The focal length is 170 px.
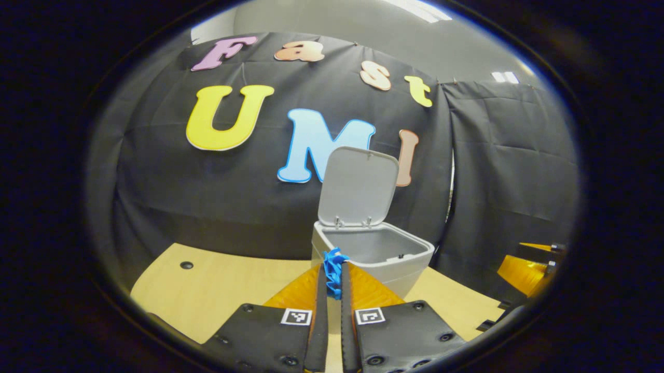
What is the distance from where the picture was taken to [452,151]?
2.389 ft

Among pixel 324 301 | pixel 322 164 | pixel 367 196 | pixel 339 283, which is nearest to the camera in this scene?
pixel 324 301

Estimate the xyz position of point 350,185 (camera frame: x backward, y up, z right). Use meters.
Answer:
(-0.374, 0.017, 0.044)

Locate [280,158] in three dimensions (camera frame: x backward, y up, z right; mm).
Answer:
(-548, 133, -175)

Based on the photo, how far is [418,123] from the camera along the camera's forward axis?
691mm

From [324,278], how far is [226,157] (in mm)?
560

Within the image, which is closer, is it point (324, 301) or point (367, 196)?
point (324, 301)

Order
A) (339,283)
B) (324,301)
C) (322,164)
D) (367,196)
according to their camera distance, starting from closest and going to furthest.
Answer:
(324,301), (339,283), (367,196), (322,164)

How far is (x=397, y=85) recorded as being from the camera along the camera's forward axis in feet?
2.028

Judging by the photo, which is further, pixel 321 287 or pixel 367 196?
pixel 367 196

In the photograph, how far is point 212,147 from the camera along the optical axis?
46.2 cm

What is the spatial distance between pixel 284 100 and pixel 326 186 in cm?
44.0

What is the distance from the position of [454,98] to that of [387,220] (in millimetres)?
981

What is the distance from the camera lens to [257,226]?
1.831ft

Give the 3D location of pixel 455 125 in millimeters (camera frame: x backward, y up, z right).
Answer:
(-706, 453, 742)

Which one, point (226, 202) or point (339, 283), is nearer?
point (339, 283)

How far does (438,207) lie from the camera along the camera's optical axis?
75.3cm

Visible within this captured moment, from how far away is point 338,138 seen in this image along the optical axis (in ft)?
1.958

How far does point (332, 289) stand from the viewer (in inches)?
4.14

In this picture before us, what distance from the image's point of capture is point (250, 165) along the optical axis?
1.702 ft

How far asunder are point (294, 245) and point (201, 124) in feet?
2.136

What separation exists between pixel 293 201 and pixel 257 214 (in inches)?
5.70

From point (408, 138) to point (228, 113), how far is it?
751 millimetres
